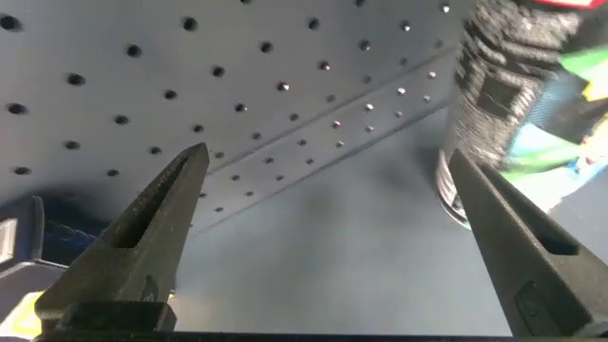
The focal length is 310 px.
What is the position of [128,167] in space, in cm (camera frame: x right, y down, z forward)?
(-9.3, -0.3, 16.2)

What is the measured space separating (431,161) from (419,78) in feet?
0.197

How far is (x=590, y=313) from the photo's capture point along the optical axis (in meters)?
0.065

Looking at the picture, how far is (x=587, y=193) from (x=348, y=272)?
158 mm

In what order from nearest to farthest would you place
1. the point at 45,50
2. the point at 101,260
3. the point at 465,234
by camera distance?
the point at 101,260 < the point at 45,50 < the point at 465,234

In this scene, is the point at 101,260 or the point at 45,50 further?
the point at 45,50

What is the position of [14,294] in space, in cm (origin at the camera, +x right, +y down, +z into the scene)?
(-13.1, 5.4, 13.8)

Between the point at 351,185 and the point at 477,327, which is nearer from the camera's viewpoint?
the point at 477,327

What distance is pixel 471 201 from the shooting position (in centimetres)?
11.2

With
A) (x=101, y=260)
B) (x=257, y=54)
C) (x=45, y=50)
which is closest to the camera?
(x=101, y=260)

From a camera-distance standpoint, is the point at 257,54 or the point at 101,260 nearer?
the point at 101,260

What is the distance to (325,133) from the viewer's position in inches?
8.34

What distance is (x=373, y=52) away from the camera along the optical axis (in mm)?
176

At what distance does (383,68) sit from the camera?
18.9 centimetres

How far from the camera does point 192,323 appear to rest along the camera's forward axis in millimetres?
204

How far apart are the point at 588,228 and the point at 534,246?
0.152 metres

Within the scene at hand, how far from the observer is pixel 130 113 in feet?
0.460

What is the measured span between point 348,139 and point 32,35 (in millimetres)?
176

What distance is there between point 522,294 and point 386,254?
0.392 feet

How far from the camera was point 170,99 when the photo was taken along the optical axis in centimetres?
14.4

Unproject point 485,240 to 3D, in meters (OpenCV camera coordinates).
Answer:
(0.060, 0.022, 0.104)

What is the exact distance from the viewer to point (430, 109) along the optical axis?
245 millimetres

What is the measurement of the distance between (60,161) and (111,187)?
2.9 cm
